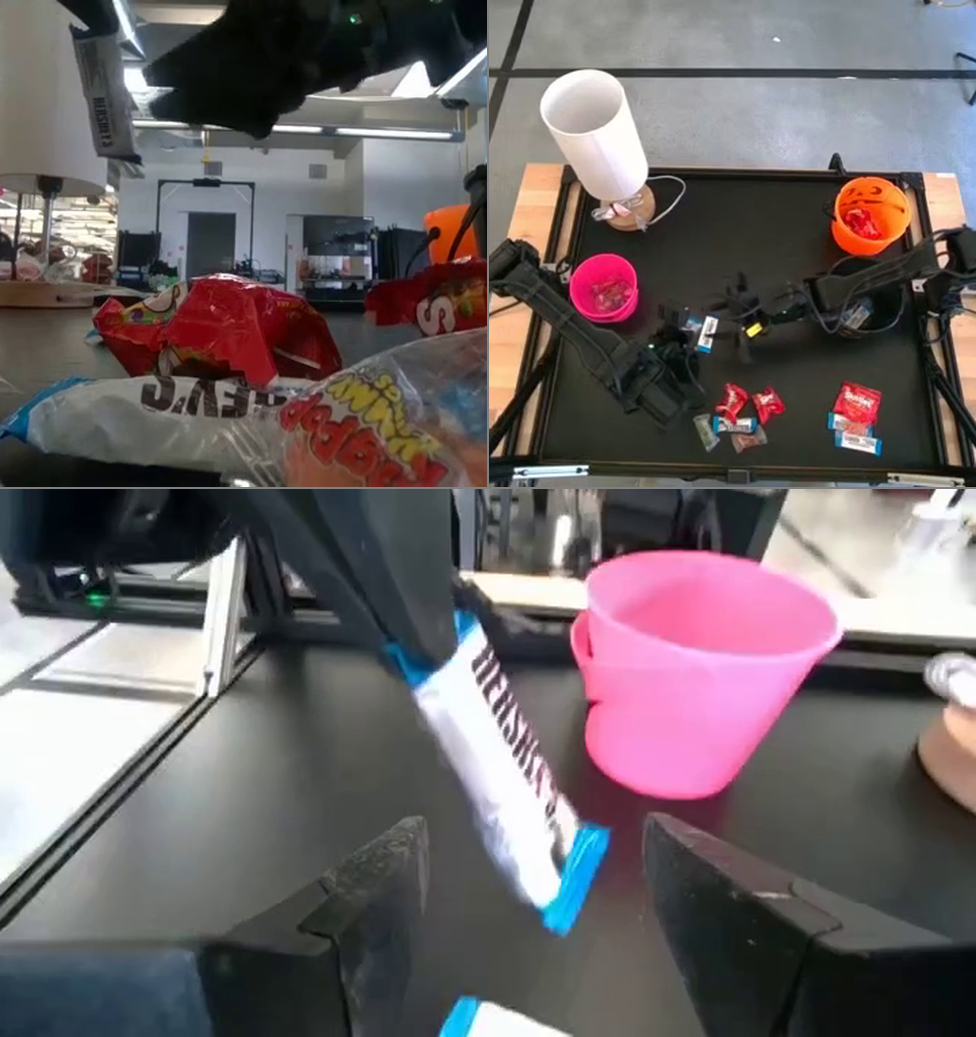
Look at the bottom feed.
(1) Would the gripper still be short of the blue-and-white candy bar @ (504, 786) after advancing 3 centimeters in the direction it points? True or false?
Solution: false
